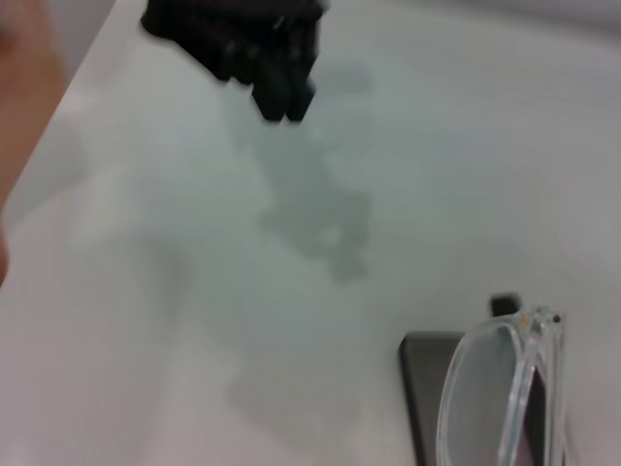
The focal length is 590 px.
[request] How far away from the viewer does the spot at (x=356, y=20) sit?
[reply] 65.0 cm.
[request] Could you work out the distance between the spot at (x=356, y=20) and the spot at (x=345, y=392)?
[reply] 42.9 cm.
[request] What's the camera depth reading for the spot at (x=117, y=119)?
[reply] 50.5 cm.
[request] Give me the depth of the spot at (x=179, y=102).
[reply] 53.0 cm.
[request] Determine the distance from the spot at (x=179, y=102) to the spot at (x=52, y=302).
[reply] 22.0 cm.
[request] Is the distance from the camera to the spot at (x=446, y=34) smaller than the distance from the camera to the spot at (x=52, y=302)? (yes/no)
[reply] No.
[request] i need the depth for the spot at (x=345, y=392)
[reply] 38.9 cm.
